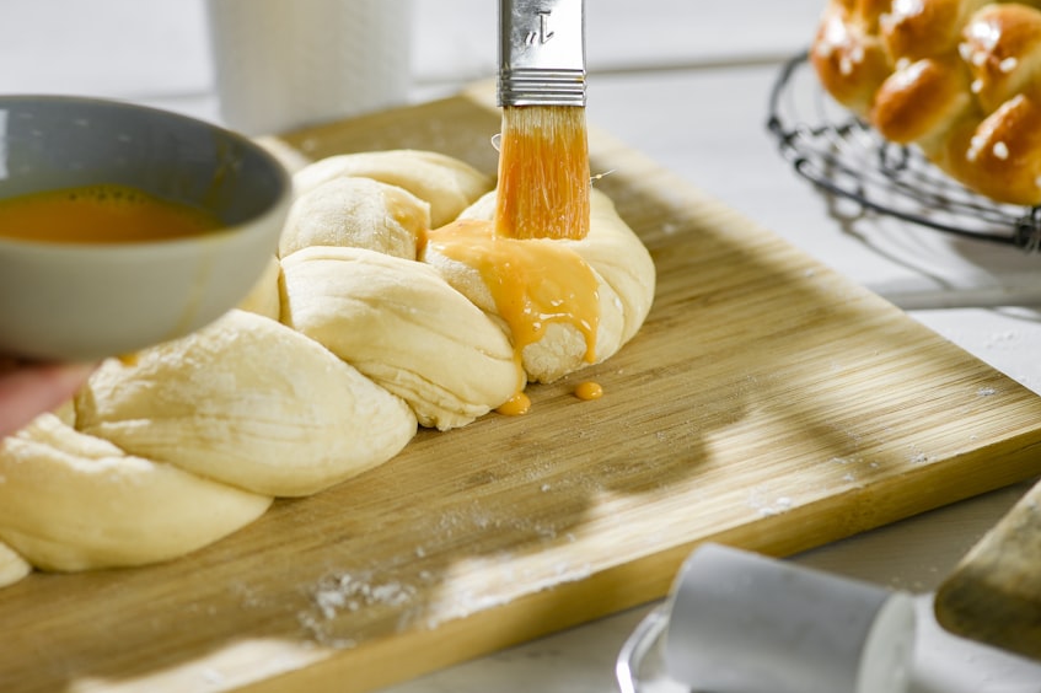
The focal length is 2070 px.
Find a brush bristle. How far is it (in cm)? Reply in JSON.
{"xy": [543, 173], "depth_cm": 63.3}
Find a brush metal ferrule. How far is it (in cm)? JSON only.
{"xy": [542, 39], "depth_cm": 63.0}
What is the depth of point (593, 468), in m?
0.610
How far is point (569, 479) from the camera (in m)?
0.604
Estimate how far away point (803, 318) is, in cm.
69.1
